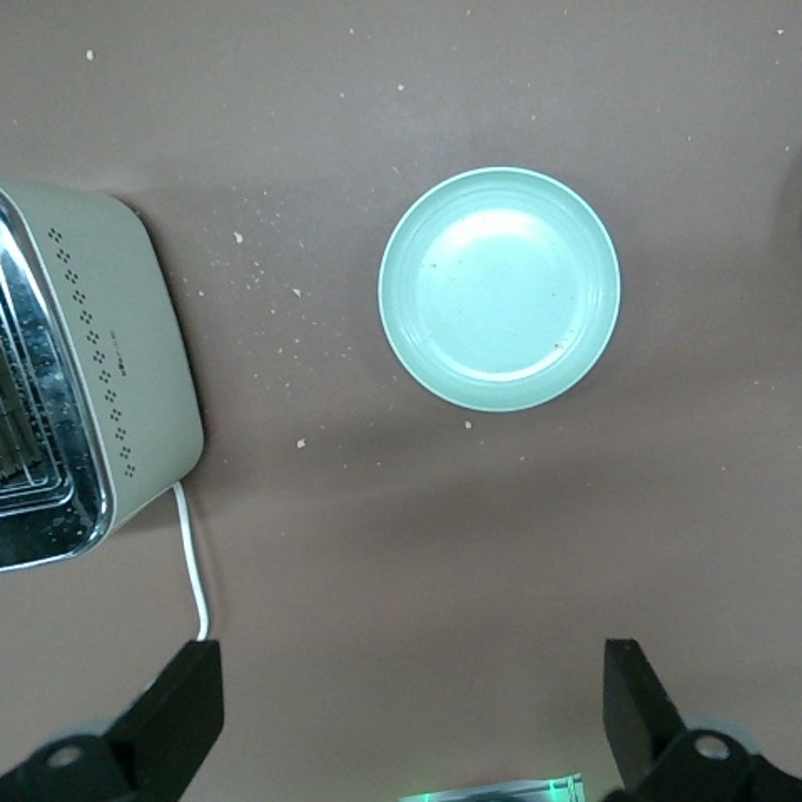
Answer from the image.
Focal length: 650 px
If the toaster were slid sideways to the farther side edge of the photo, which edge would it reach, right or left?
Right
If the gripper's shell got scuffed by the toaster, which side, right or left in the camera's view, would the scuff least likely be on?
Right
